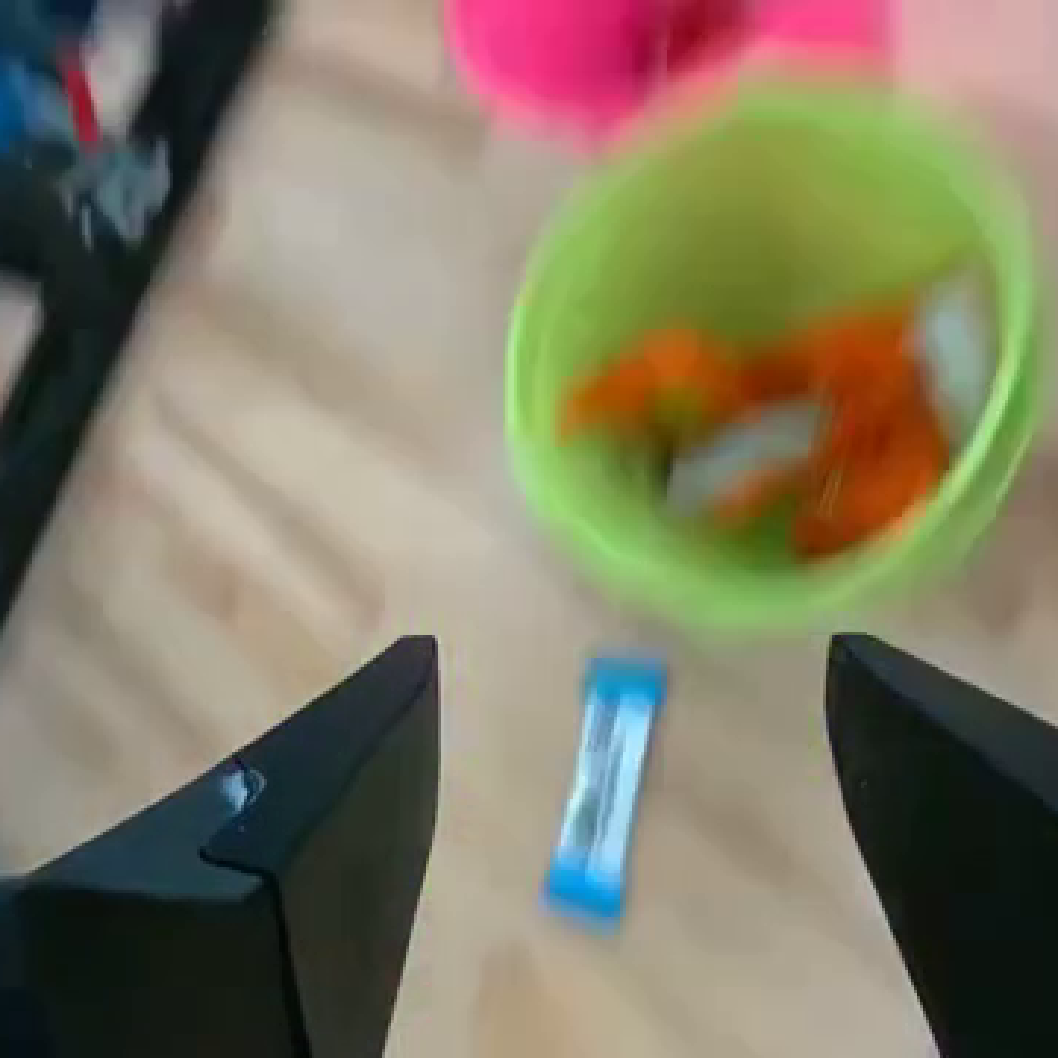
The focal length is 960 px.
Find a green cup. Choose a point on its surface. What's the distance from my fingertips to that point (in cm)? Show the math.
Where the fingertips would meet: at (660, 687), depth ≈ 10.9 cm
Green cup: at (797, 204), depth ≈ 30.4 cm
Ahead = object depth - fingertip depth = 30.4 - 10.9 = 19.5 cm
Right of the fingertips ≈ 6.3 cm
Down from the fingertips ≈ -12.0 cm
Straight-line distance = sqrt(ahead^2 + right^2 + down^2) = sqrt(19.5^2 + 6.3^2 + (-12.0)^2) = 23.7 cm
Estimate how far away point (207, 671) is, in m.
0.519
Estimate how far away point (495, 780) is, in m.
0.412
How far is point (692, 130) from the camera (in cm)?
27.9
